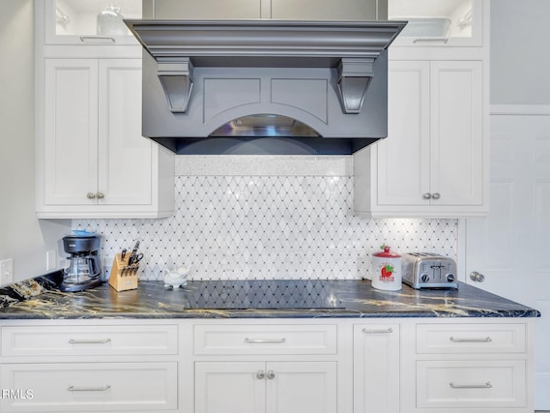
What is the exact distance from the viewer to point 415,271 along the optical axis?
194cm

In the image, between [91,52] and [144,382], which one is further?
[91,52]

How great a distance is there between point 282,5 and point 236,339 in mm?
1606

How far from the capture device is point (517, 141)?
2265 mm

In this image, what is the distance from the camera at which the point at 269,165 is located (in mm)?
2162

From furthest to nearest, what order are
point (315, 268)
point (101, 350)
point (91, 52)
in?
point (315, 268)
point (91, 52)
point (101, 350)

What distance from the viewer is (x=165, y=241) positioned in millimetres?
2144

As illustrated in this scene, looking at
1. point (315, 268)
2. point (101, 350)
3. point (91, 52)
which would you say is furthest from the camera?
point (315, 268)

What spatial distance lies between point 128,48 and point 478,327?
230cm

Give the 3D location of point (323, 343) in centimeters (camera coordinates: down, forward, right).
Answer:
(65, 155, 23)

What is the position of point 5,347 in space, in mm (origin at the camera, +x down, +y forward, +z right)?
(650, 1478, -1242)

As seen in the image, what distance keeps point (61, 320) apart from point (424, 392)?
1734 mm

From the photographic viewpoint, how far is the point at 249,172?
7.07ft

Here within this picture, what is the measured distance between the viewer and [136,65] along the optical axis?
1802 millimetres

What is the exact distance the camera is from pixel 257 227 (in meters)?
2.17

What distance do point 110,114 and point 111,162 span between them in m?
0.26

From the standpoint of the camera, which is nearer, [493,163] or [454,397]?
[454,397]

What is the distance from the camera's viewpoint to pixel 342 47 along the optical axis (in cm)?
152

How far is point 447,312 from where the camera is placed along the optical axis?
5.14 ft

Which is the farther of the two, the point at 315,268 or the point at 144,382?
the point at 315,268

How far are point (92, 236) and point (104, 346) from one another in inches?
28.3

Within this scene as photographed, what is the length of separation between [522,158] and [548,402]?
1.67 metres

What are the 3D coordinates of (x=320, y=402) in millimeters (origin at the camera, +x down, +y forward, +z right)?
(917, 1541, 211)
